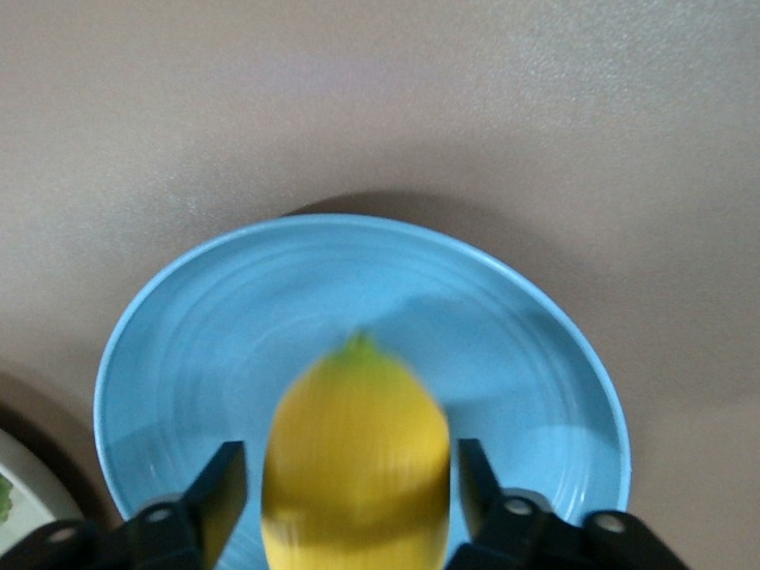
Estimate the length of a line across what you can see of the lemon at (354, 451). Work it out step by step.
Real span: about 5.8 cm
Edge pixels: (266, 451), (450, 451)
Span in pixels = 450 - 266 = 184 px
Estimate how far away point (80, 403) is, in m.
0.23
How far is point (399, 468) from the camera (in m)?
0.13
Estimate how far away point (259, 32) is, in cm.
16.1
